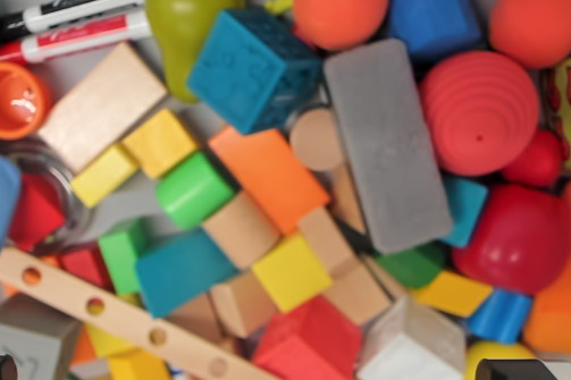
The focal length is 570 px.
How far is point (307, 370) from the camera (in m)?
0.416
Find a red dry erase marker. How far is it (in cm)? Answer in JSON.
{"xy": [131, 26], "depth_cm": 40.0}
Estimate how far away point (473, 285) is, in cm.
42.5
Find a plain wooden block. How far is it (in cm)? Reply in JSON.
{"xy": [120, 89], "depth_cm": 40.5}
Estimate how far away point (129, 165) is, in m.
0.397
